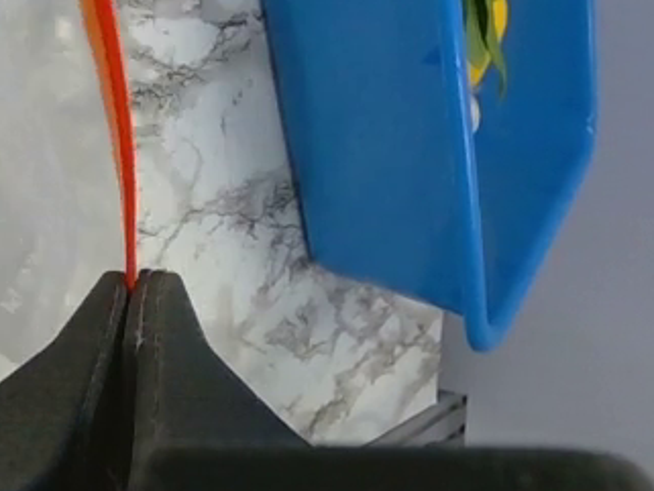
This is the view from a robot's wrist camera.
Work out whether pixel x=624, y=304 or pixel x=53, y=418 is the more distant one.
pixel x=624, y=304

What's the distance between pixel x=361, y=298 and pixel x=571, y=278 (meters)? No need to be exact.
0.26 meters

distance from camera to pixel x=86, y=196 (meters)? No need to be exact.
0.40 meters

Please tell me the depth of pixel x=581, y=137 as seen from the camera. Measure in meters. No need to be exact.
0.75 meters

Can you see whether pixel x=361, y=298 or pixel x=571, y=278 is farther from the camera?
pixel x=571, y=278

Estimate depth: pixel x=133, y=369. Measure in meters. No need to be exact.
0.10 meters

